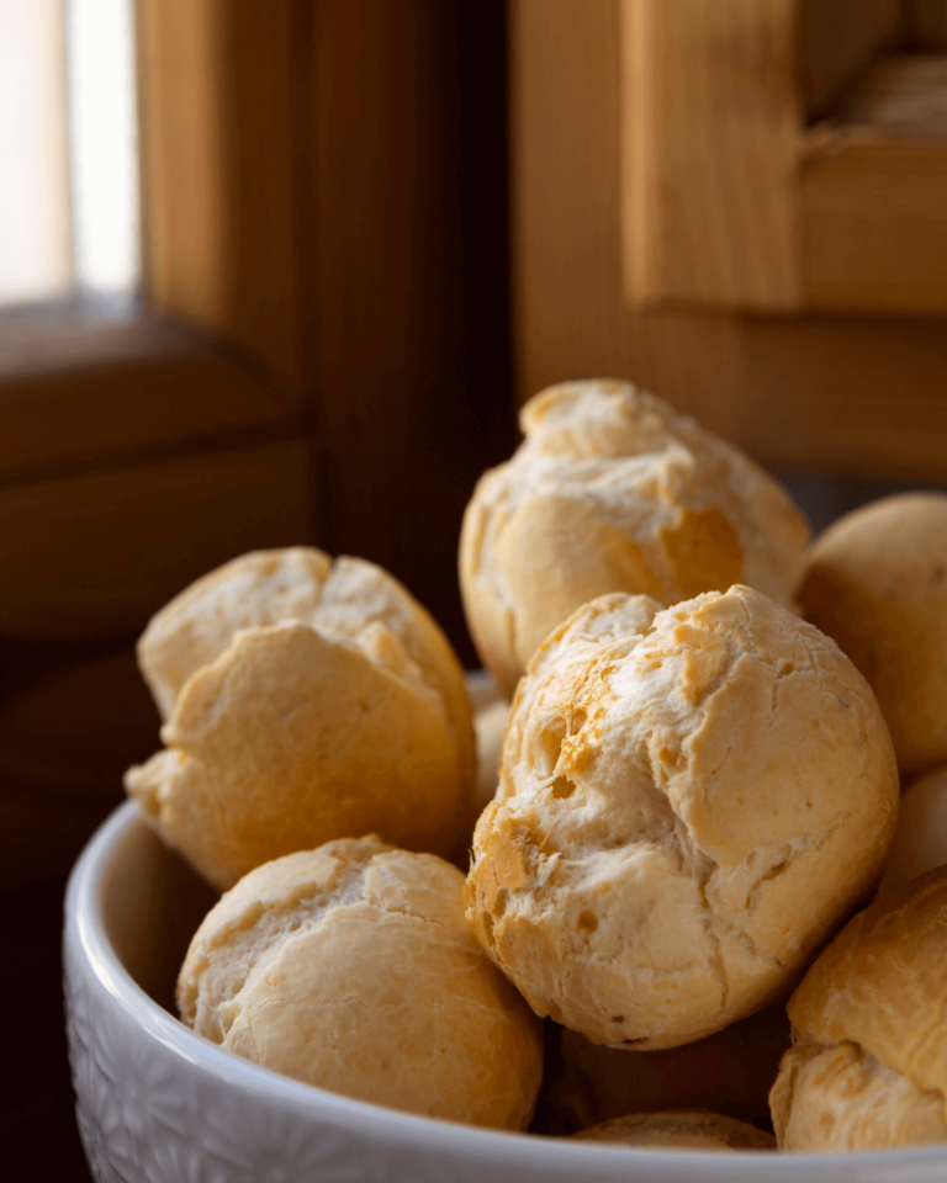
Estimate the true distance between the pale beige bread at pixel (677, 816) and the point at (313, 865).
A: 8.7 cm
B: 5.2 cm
B: 5.2 cm
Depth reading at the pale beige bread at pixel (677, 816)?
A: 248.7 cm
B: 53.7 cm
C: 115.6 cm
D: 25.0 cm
D: 25.0 cm
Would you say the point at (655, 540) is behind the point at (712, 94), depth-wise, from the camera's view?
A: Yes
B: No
B: No
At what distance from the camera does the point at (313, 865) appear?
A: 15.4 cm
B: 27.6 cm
B: 27.6 cm
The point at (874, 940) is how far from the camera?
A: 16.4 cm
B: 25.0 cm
B: 25.0 cm
